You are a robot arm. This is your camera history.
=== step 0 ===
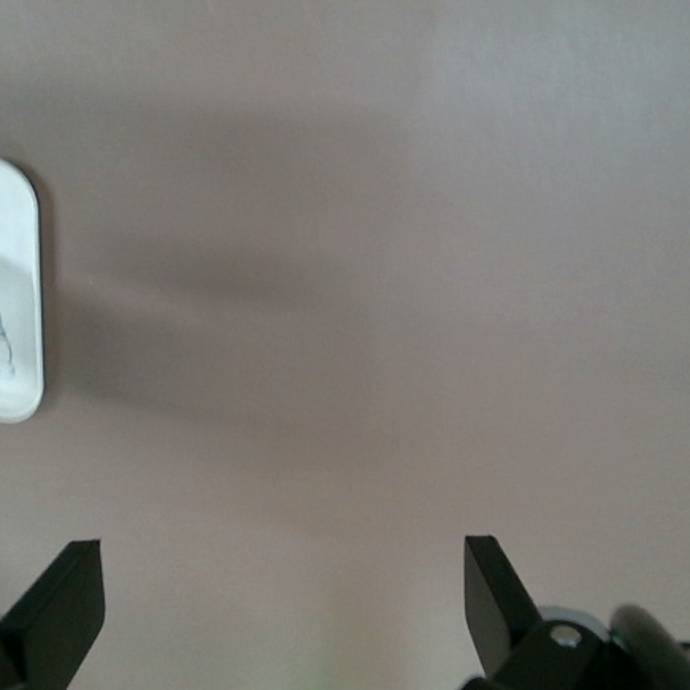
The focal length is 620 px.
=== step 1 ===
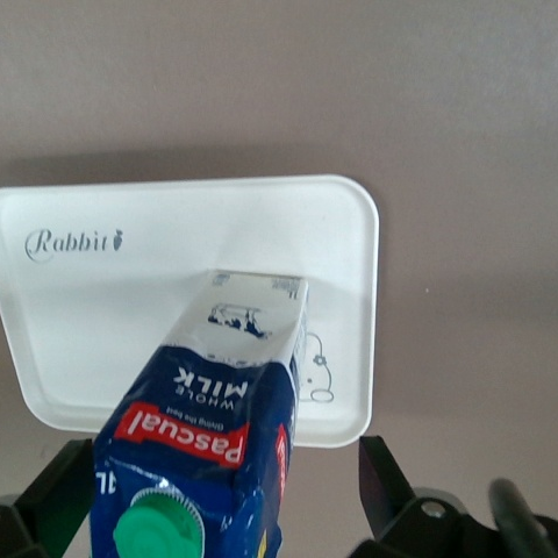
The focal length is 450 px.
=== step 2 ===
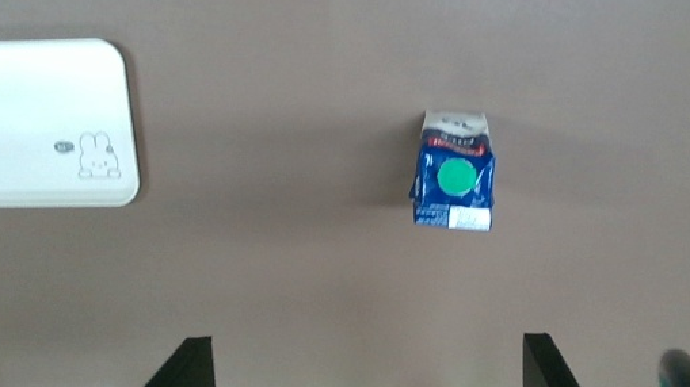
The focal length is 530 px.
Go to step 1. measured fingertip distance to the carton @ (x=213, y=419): 0.030 m
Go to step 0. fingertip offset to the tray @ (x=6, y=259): left 0.236 m / up 0.074 m / forward 0.330 m
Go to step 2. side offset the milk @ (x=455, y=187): right 0.061 m
